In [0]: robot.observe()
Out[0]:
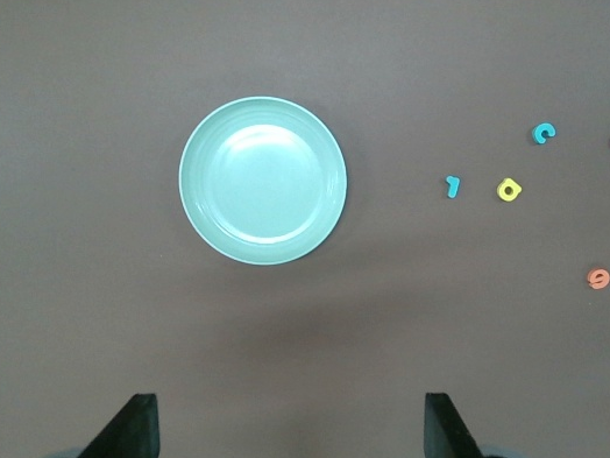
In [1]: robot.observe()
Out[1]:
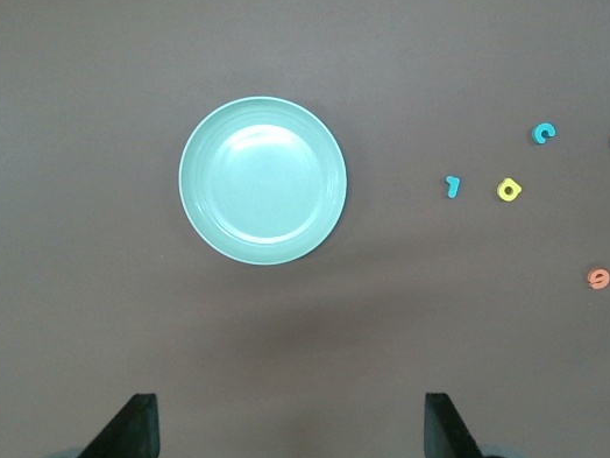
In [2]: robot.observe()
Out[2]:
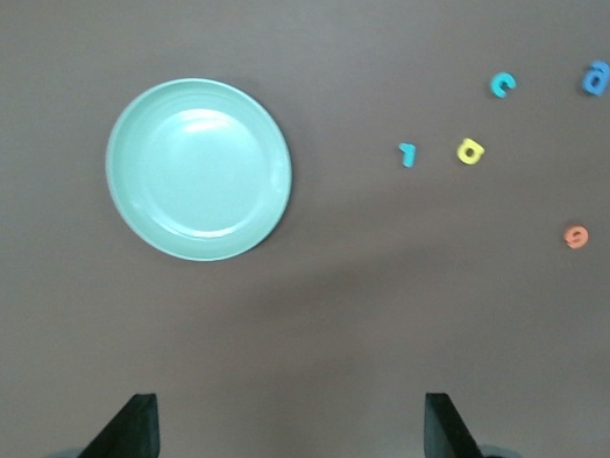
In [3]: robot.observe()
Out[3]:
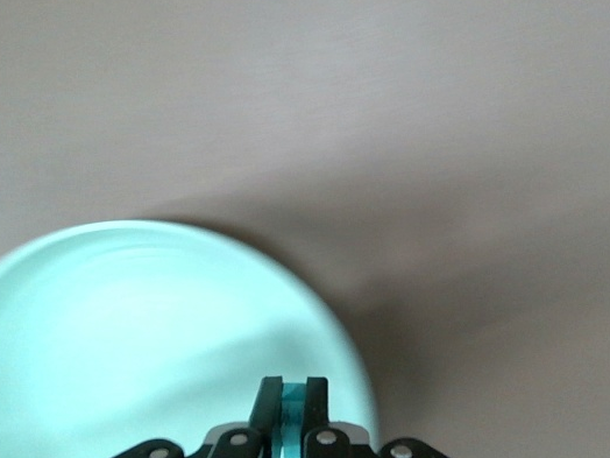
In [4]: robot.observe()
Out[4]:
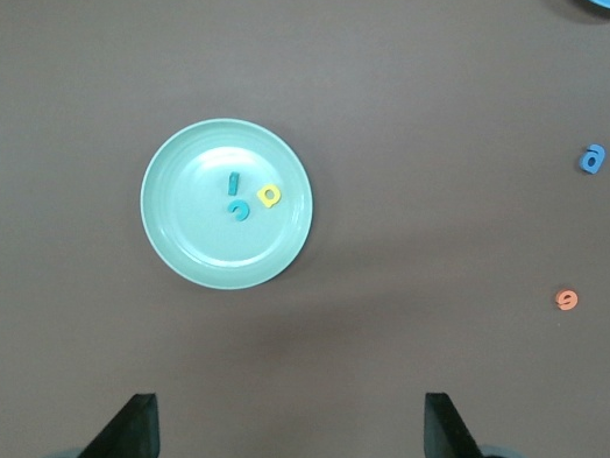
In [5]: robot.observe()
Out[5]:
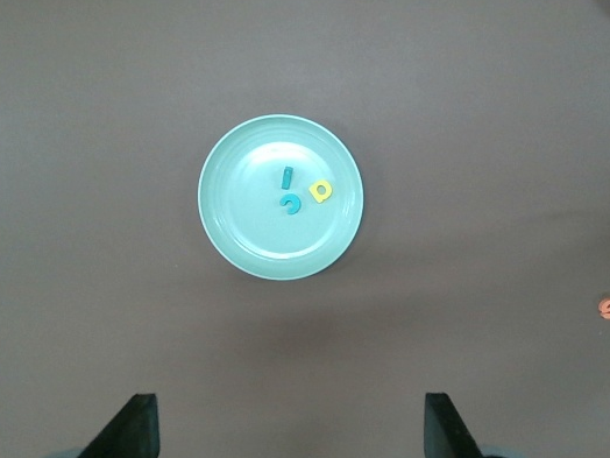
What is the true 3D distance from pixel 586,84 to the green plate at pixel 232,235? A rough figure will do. Best guess: 47 centimeters.
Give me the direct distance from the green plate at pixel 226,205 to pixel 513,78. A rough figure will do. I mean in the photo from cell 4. It comes to 38 centimeters.
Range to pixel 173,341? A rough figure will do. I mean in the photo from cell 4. Somewhere near 57 centimeters.
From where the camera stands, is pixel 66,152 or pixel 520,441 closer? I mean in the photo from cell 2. It looks like pixel 66,152 is nearer.
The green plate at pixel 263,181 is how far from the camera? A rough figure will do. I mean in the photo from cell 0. Estimated at 55 centimeters.
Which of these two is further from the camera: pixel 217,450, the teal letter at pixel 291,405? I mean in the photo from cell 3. The teal letter at pixel 291,405 is the farther one.
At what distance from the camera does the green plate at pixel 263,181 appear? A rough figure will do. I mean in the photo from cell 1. The depth is 55 centimeters.
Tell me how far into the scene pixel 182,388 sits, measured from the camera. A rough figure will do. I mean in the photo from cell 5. Its depth is about 61 centimeters.
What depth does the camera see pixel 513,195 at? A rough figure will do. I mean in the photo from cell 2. Depth: 52 centimeters.
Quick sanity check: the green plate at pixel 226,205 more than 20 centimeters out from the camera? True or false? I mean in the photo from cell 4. True
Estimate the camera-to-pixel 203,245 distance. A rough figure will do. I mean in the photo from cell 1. It's roughly 57 centimeters from the lens.
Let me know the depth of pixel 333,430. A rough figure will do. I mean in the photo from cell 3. Roughly 12 centimeters.
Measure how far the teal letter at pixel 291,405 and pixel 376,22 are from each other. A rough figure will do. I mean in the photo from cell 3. Just about 16 centimeters.
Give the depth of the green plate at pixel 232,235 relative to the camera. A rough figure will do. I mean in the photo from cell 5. 56 centimeters or so.
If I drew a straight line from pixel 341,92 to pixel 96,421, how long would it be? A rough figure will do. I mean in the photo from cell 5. ~54 centimeters
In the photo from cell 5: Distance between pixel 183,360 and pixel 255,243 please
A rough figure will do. 19 centimeters
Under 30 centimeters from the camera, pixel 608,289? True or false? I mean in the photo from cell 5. False
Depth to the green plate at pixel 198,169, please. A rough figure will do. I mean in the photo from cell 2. Around 51 centimeters.
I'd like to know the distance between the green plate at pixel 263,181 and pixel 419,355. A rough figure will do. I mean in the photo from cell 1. I'd say 31 centimeters.
